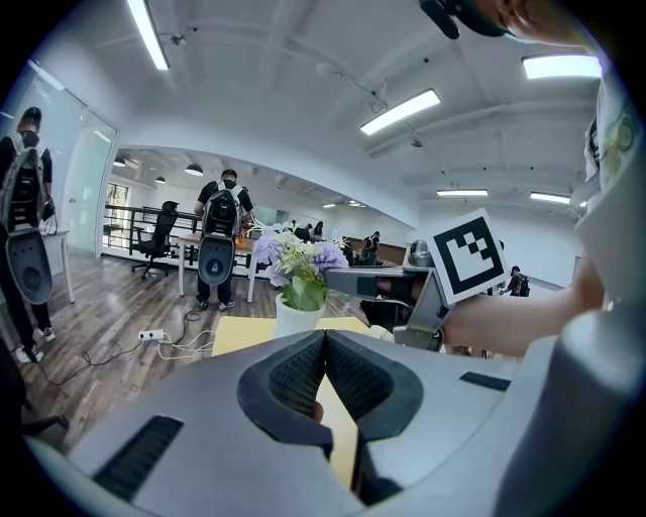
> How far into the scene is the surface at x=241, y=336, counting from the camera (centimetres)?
~44.2 cm.
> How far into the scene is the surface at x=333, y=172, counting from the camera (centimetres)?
~339.7 cm.
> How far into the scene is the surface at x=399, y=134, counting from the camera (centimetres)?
~259.7 cm.
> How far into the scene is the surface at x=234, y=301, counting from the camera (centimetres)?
~183.9 cm.
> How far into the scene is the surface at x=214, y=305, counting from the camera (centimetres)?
~166.8 cm.
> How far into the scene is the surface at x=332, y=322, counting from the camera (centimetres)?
~70.0 cm.
